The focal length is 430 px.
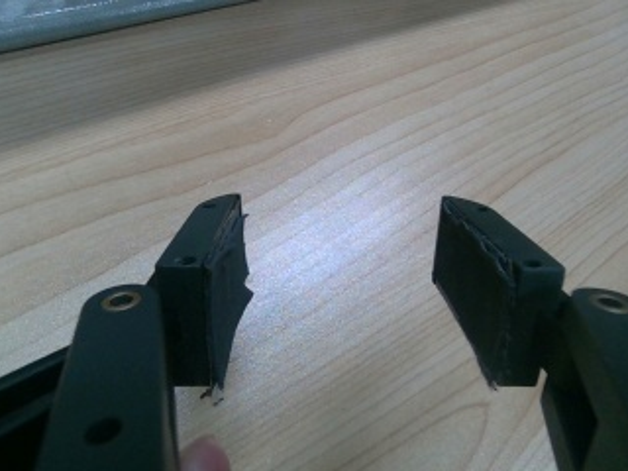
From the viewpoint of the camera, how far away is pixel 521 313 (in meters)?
0.077

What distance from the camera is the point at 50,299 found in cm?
11.9

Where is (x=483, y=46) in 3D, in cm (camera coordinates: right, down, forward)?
(9.5, -10.6, 23.6)

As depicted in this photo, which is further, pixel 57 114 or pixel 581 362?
pixel 57 114

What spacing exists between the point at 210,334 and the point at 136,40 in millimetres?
148

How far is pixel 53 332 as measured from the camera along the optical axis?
0.115 metres

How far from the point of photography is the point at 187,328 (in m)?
0.079

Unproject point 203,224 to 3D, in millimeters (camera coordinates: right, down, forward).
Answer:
(-24, -2, 92)

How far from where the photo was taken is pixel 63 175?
5.44 inches

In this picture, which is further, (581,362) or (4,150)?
(4,150)

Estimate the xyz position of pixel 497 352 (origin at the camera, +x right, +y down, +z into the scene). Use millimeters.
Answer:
(35, 23, 82)

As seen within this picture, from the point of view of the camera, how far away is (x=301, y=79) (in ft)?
0.614

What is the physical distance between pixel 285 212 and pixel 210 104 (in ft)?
0.182

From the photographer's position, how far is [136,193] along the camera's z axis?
0.142m

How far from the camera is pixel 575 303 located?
0.071 meters

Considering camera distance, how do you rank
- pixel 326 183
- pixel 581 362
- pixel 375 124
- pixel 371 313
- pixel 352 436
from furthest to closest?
1. pixel 375 124
2. pixel 326 183
3. pixel 371 313
4. pixel 352 436
5. pixel 581 362

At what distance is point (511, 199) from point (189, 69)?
0.480ft

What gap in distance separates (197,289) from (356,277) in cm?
7.8

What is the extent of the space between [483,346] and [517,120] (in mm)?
161

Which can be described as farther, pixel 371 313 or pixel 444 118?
pixel 444 118

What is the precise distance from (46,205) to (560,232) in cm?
19.5

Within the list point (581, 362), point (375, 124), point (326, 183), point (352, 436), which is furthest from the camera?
point (375, 124)

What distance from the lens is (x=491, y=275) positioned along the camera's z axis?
0.083 m
